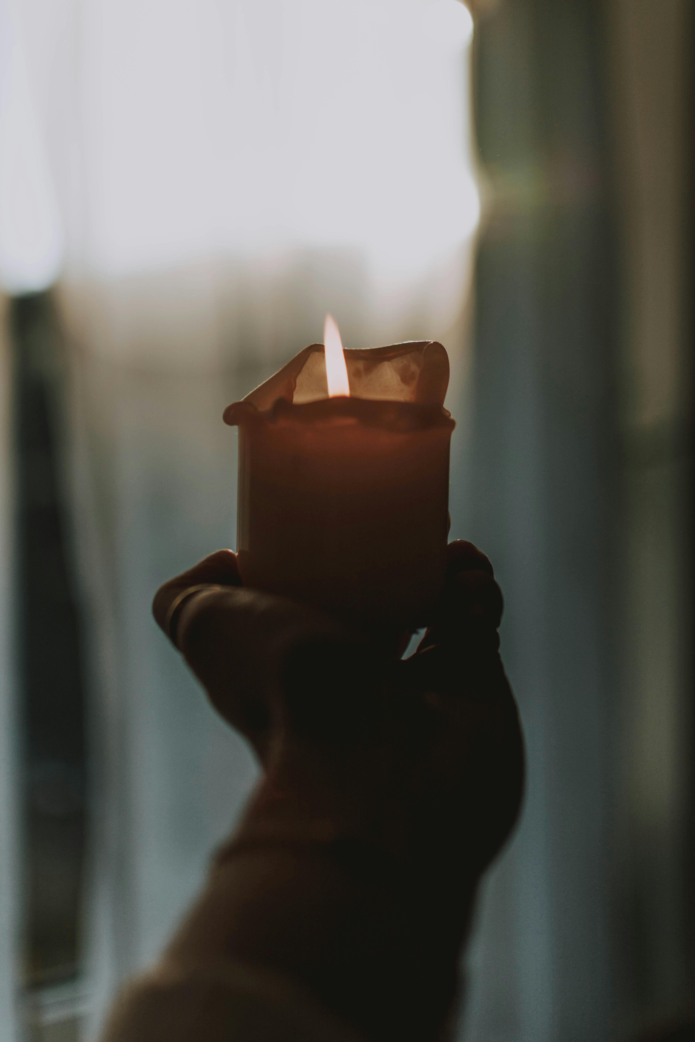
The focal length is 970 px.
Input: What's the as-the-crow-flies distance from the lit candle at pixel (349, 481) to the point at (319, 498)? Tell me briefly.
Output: About 0.4in apart.
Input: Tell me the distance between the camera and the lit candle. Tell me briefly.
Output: 10.9in, roughly.
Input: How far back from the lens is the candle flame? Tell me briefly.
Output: 11.5in.
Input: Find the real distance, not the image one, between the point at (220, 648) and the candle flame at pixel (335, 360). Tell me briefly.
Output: Around 3.7in, point to point.
